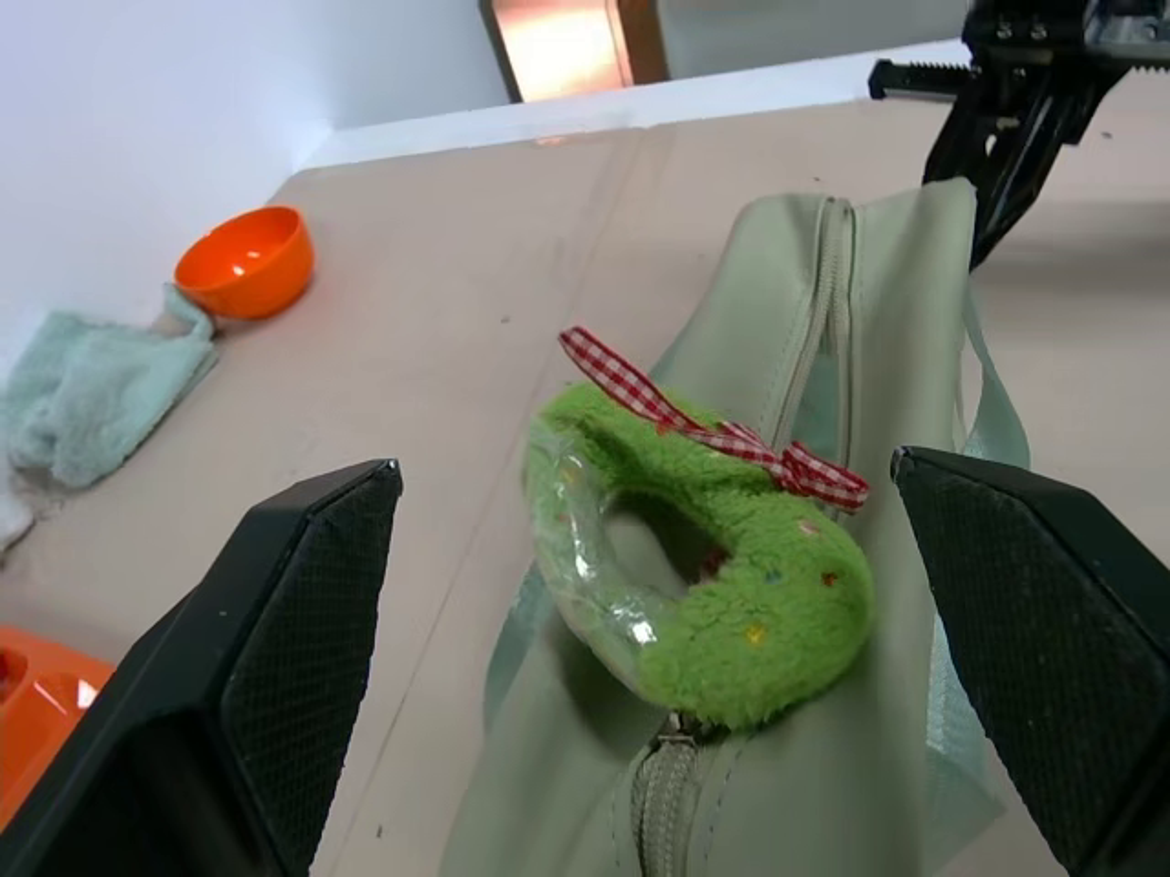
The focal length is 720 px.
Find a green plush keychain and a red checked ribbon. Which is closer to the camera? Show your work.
Green plush keychain: pixel (765, 631), depth: about 11.9 cm
Red checked ribbon: pixel (797, 470), depth: about 14.0 cm
Compare the depths: 11.9 < 14.0
Closer to the camera: green plush keychain
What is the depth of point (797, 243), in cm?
21.1
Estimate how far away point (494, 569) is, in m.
0.339
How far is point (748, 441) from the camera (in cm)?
14.7
